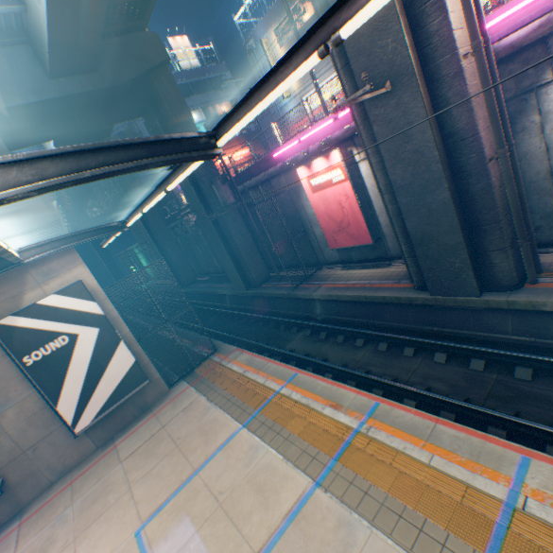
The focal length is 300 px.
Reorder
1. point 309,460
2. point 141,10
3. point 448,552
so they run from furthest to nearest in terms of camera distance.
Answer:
point 141,10
point 309,460
point 448,552

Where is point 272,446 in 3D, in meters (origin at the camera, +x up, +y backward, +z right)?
(-4.20, -7.52, -0.10)

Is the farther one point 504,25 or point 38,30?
point 38,30

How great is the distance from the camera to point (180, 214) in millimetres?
29487

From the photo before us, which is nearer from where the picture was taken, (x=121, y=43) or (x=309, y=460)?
(x=309, y=460)

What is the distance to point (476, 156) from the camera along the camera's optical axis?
25.6 feet

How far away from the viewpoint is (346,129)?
12135 mm

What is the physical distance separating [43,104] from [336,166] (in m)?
13.4

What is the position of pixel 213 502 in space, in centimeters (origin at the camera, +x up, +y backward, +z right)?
(-505, -680, -142)

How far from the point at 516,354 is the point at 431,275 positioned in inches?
123

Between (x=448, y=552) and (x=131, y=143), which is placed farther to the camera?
(x=448, y=552)

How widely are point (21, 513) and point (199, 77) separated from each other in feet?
140

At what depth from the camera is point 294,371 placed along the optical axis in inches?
390

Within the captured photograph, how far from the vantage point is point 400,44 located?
7.31m

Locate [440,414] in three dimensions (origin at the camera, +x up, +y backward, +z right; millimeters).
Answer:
(-3421, -7617, 4074)

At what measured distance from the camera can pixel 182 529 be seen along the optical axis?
21.4 feet

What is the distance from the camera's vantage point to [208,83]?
3864 cm

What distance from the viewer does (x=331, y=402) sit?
8.02 meters

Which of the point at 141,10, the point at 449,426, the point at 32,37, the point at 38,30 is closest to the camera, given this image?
the point at 449,426

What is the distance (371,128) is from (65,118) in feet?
48.9

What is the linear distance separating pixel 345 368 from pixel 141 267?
49.3m

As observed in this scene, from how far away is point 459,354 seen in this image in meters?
9.24

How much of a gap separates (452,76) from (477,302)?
246 inches
